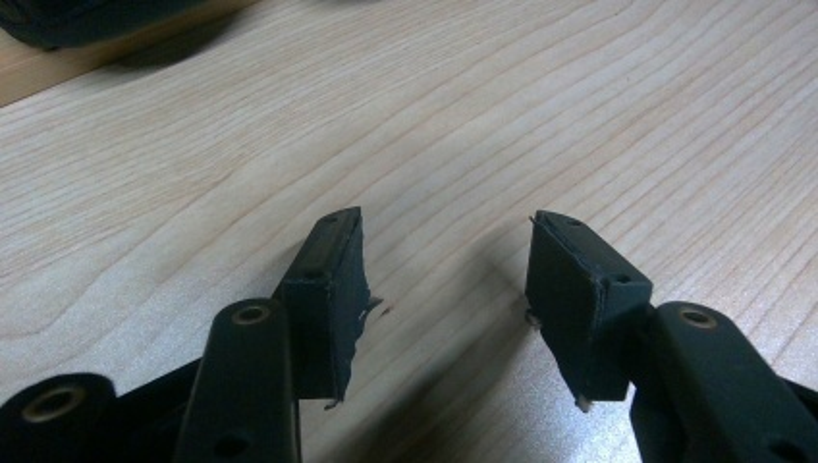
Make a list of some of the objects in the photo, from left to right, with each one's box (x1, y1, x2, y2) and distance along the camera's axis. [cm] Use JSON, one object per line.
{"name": "wooden board", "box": [0, 0, 818, 463], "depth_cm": 11.6}
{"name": "black object", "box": [0, 208, 372, 463], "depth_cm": 6.0}
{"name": "wooden board", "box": [0, 0, 255, 108], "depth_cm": 12.5}
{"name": "black object", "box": [527, 210, 818, 461], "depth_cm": 5.7}

